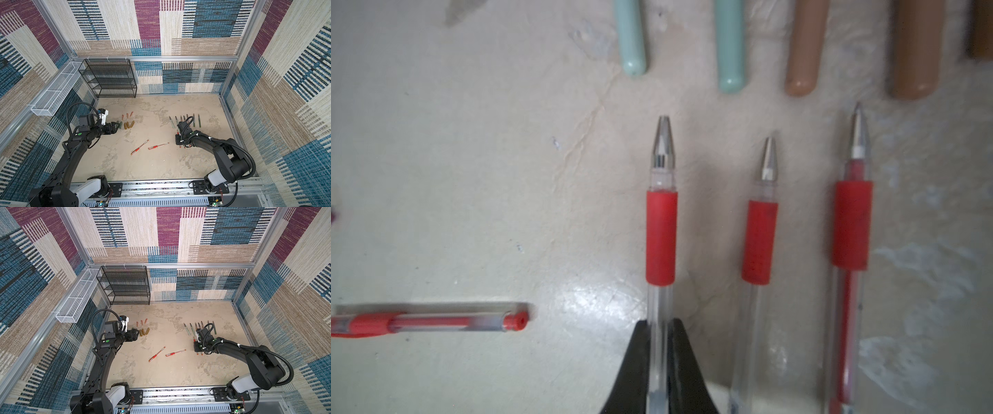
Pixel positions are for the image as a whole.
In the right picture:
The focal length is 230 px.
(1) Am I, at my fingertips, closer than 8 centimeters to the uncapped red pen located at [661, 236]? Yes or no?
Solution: yes
